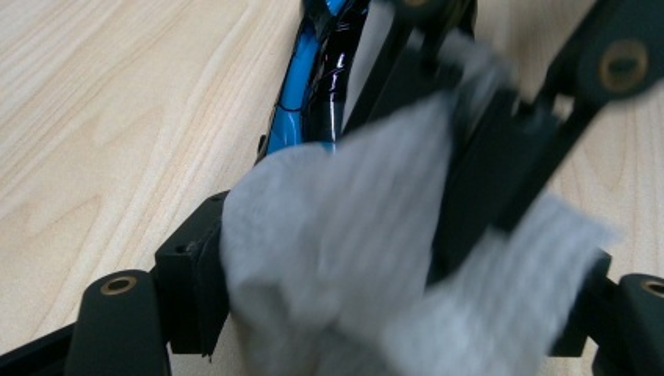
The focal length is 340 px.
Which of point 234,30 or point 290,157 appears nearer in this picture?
point 290,157

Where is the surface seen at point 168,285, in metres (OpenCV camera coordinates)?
(-0.029, 0.017, 0.060)

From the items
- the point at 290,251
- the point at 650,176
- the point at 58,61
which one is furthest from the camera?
the point at 58,61

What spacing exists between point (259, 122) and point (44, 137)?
0.081 metres

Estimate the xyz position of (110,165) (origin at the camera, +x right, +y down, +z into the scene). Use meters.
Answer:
(-0.080, -0.008, 0.121)

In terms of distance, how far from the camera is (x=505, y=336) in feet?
0.187

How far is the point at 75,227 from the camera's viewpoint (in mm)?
110

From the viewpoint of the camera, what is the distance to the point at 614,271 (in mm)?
102

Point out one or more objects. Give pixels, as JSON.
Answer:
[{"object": "wipe", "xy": [337, 251]}]

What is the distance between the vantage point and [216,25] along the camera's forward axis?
158 mm

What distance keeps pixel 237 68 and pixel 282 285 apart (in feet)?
0.378

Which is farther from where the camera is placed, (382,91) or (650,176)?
(650,176)

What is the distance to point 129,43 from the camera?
153mm

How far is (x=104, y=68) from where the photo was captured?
5.71 inches

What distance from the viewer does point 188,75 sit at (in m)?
0.143

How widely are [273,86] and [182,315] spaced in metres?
0.101

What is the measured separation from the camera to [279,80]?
141 millimetres

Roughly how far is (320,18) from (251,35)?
0.207 ft
